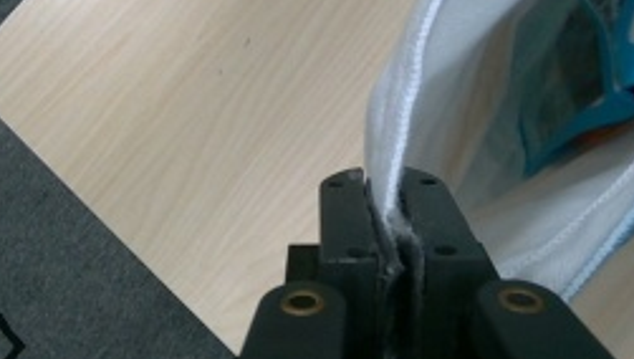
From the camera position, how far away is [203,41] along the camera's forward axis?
0.46 m

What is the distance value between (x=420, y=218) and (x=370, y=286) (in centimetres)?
1.7

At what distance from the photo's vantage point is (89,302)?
1.15 metres

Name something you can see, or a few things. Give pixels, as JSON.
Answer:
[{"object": "blue packet", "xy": [617, 34]}, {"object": "white hem", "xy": [392, 223]}]

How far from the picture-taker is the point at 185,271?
0.42 meters

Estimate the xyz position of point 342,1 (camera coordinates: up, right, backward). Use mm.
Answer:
(145, 21, -444)

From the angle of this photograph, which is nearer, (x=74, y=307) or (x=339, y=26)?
(x=339, y=26)

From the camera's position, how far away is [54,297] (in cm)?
116.8

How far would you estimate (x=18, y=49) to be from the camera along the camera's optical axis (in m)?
0.49

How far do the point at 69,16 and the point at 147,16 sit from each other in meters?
0.07

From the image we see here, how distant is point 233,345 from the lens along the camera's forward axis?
15.97 inches

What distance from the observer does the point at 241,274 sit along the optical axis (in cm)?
41.3

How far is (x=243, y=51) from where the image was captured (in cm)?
45.0

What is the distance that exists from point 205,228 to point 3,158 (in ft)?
3.40

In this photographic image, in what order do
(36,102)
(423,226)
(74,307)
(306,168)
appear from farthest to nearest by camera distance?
1. (74,307)
2. (36,102)
3. (306,168)
4. (423,226)

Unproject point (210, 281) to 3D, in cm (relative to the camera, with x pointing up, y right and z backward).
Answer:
(-7.7, -8.0, -41.6)

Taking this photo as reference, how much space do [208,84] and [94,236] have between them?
0.84m

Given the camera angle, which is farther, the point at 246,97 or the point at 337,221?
the point at 246,97
